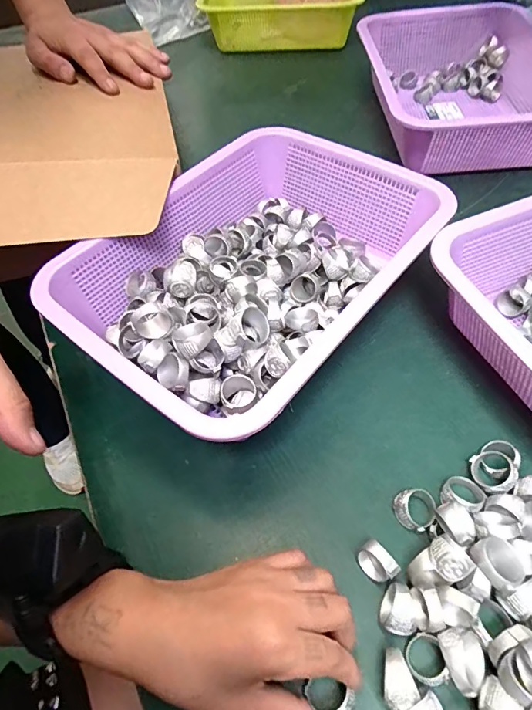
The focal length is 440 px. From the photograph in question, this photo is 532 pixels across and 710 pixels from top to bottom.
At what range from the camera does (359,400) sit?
0.359m

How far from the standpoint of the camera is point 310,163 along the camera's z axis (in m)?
0.459

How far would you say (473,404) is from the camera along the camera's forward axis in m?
0.349

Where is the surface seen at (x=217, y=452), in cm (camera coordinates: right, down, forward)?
(-3.7, 7.4, 33.7)

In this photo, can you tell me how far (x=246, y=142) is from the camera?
450mm

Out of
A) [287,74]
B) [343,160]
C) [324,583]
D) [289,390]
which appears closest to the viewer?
[324,583]

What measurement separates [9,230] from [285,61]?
585mm

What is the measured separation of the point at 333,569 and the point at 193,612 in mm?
102

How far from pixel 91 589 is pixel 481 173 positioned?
1.852ft

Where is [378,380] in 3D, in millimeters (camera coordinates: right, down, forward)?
(94, 21, 370)

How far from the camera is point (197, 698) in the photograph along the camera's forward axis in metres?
0.206

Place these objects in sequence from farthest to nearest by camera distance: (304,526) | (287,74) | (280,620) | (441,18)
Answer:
(287,74)
(441,18)
(304,526)
(280,620)

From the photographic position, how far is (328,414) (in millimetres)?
353

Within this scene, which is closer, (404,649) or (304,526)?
(404,649)

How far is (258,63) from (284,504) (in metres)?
0.731

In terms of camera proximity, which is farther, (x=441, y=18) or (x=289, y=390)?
(x=441, y=18)

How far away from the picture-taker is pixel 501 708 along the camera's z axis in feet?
0.727

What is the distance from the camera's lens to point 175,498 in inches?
12.51

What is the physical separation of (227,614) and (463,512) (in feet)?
0.523

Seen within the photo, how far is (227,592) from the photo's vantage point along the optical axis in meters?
0.230

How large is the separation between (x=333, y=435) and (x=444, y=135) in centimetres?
34.6

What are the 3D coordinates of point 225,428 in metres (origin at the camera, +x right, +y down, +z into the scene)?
(-0.024, 0.043, 0.262)

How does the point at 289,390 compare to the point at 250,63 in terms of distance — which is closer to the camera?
the point at 289,390
